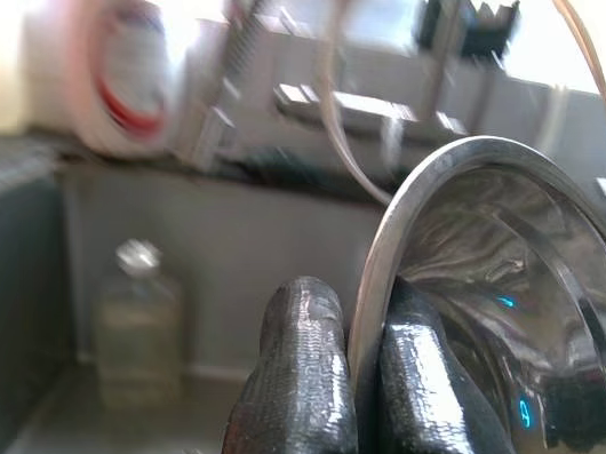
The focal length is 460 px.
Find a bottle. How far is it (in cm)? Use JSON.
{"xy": [138, 308], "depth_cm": 38.7}
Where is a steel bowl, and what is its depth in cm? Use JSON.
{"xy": [540, 296], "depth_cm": 15.7}
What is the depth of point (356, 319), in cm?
7.5
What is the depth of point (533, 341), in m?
0.16
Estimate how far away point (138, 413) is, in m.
0.42
